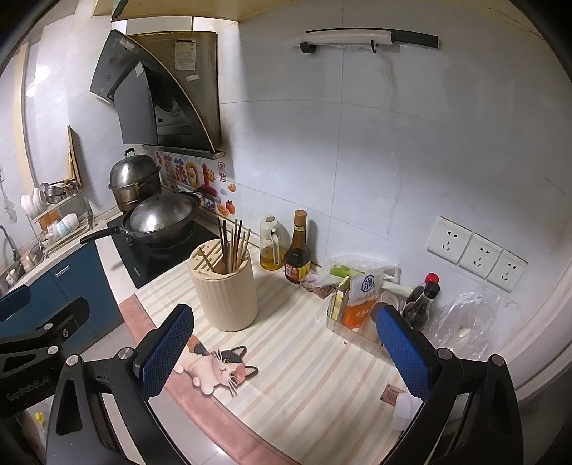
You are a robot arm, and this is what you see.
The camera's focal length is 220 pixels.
> From where this photo was taken, how far away is the spot located at (297, 250) in centimeters? Write numbers in words.
Sixty-five centimetres.
> Under 59 centimetres from the camera, the spot located at (223, 286)? Yes or no?
Yes.
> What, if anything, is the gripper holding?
The gripper is not holding anything.
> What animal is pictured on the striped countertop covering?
A cartoon cat is pictured on it.
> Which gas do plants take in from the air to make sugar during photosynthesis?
Plants take in carbon dioxide.
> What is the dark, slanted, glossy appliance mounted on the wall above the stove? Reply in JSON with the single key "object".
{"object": "range hood"}
> In this photo, does the spot at (212, 103) lie less than 20 centimetres from the point the shot was taken from? Yes or no?
No.
